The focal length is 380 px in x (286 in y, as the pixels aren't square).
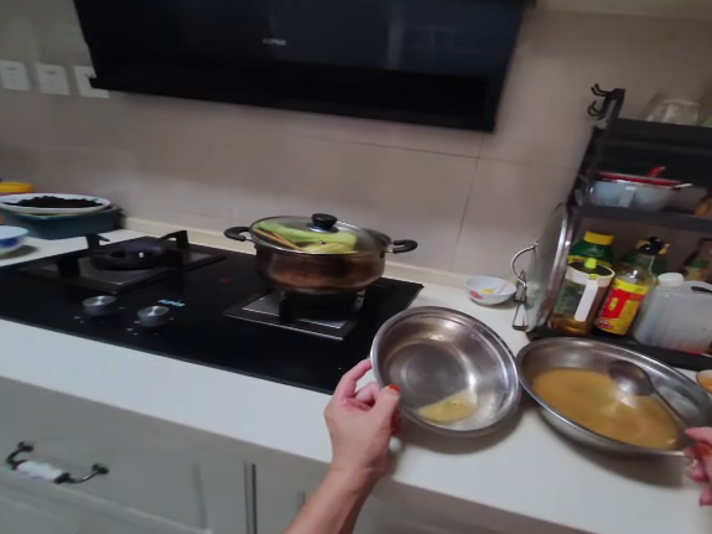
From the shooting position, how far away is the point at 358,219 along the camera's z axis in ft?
3.579

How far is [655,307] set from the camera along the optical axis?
1.912ft

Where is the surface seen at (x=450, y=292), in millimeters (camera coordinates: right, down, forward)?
(219, 77, 845)

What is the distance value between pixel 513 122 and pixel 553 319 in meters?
0.519

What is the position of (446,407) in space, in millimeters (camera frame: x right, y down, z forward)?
(120, 240, 487)

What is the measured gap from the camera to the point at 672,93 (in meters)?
0.511

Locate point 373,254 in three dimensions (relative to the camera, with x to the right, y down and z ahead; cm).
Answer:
(3.6, -2.9, 65.6)

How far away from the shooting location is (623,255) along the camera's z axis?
2.328 ft

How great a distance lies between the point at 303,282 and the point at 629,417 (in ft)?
1.709

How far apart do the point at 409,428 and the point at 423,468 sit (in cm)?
5.4

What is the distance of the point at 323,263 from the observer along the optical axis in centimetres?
63.2

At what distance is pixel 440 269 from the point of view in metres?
0.913

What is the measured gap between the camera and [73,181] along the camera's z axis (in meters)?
1.479

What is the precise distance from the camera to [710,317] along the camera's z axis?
0.552 metres

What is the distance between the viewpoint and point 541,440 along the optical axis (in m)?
0.432

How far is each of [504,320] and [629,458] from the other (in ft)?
1.210
